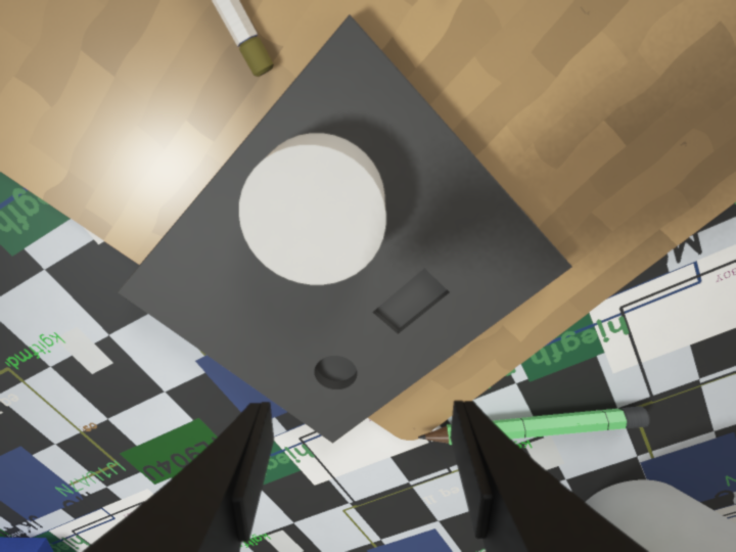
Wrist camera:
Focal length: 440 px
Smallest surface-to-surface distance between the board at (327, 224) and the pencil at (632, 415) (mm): 32
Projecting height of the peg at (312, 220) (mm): 22
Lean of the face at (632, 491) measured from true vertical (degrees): 28
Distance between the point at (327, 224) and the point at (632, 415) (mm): 183
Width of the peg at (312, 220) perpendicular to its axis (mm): 49
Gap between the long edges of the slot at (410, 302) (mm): 16
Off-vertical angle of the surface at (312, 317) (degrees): 90
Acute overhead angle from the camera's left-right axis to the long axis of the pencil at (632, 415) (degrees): 8
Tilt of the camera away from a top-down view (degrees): 27
